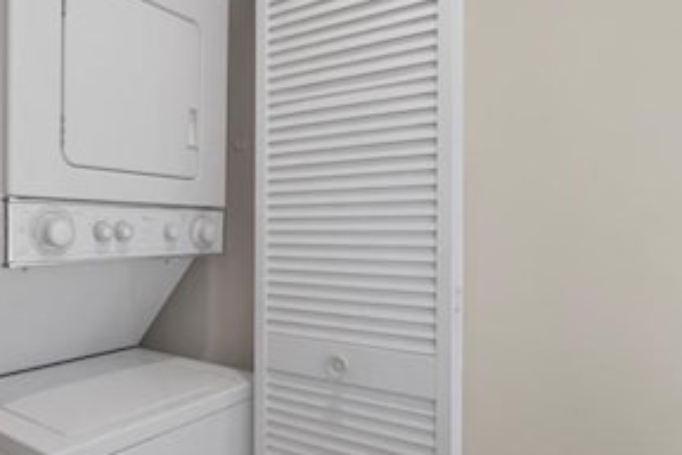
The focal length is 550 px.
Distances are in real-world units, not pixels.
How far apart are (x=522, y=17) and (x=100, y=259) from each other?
178 centimetres

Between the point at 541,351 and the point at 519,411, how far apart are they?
0.81 ft

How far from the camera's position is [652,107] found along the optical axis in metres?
2.02

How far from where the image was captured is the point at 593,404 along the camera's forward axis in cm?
208

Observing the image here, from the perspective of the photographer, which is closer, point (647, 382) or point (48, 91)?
point (48, 91)

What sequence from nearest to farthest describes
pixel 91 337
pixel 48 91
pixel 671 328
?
pixel 48 91 → pixel 91 337 → pixel 671 328

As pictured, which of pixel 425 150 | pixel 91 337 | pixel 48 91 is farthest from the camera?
pixel 91 337

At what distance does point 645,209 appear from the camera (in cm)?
203

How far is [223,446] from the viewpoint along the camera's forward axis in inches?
59.6

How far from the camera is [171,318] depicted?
1.94m

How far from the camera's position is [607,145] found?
208cm

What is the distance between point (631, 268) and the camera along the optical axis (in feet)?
6.70

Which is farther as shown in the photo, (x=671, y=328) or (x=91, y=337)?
(x=671, y=328)

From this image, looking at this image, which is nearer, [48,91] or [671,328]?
[48,91]

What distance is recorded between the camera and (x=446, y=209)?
135cm

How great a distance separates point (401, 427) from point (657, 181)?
124 cm

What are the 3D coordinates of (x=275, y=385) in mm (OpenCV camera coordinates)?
(-205, 460, 1561)

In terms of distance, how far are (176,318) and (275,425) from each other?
605 millimetres

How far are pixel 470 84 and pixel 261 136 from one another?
1.04 meters

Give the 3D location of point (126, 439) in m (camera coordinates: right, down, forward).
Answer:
(-0.50, 0.49, 1.18)

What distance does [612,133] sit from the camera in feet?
6.81

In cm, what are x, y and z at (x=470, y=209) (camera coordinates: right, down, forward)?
(47, -6, 228)

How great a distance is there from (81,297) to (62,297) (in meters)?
0.07
